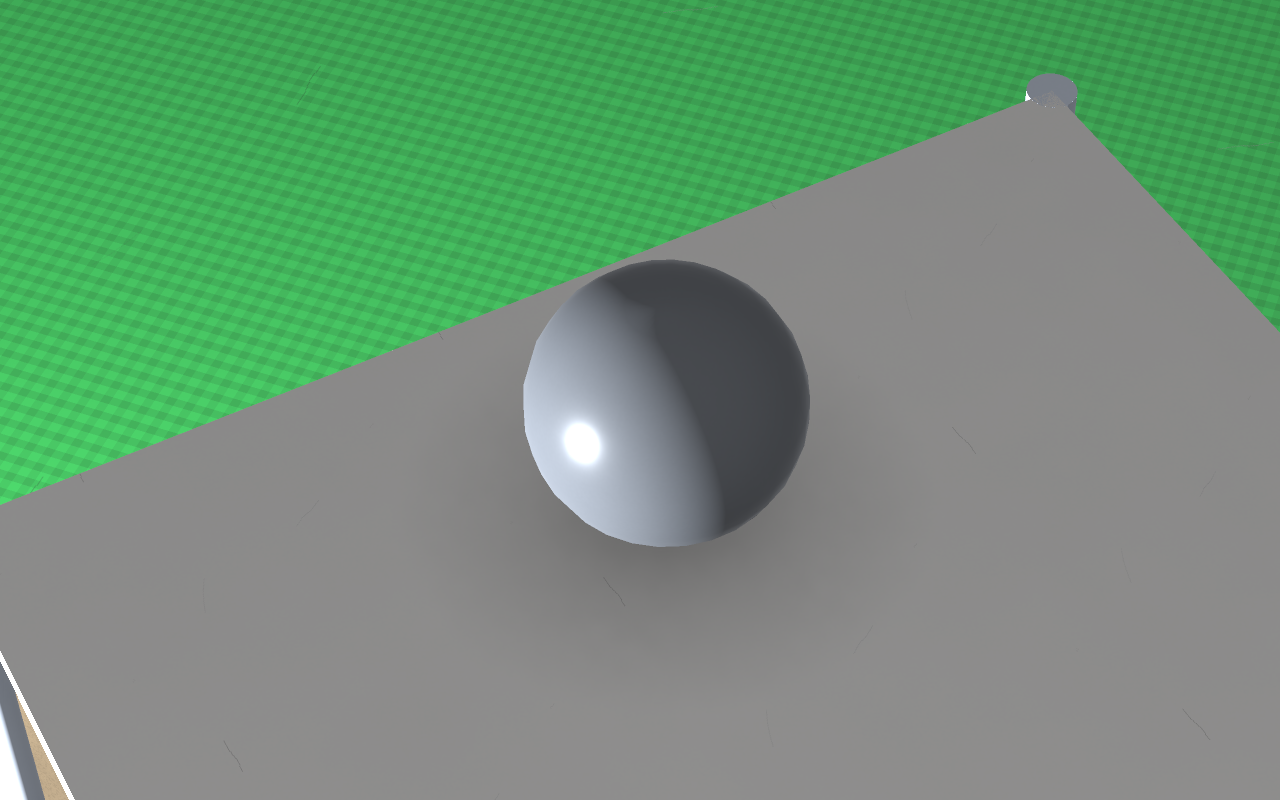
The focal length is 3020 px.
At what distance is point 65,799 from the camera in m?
1.260

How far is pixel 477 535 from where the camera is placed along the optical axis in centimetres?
71.8

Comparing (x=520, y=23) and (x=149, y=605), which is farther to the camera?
(x=520, y=23)

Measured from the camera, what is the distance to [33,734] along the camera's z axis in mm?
1233

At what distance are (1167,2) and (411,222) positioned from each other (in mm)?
444

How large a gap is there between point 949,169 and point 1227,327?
0.289 ft

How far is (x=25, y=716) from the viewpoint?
4.021 ft

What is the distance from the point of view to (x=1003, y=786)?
2.194 feet

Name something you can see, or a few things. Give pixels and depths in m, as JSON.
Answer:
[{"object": "ball", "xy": [666, 403], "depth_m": 0.667}]

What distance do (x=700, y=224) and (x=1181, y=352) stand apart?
0.814 meters

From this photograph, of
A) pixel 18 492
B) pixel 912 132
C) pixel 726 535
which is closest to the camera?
pixel 726 535

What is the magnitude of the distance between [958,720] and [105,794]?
0.192 metres

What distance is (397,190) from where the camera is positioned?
1578mm

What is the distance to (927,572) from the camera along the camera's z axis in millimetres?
709

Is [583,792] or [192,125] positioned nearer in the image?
[583,792]

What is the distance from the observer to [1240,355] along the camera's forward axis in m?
0.754

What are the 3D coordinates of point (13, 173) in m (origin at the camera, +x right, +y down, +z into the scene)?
(-0.330, -0.119, 1.589)

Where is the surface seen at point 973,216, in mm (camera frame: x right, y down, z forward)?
(87, -48, 788)
